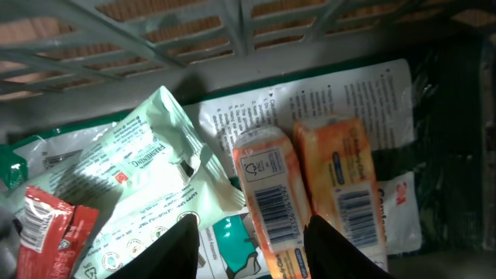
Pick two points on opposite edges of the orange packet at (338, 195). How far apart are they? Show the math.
Physical span ≈ 2.8 cm
Edge pixels: (311, 201), (378, 188)
Apparent span = √((378 − 311)² + (201 − 188)²) = 68 px
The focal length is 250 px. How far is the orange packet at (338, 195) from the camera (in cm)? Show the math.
Distance = focal length × physical span / apparent span = 250 × 2.8 / 68 = 10.3 cm
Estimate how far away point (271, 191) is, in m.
0.10
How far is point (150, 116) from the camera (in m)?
0.13
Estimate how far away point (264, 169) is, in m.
0.10
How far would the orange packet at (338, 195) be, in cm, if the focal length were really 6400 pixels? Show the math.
Distance = focal length × physical span / apparent span = 6400 × 2.8 / 68 = 263.5 cm
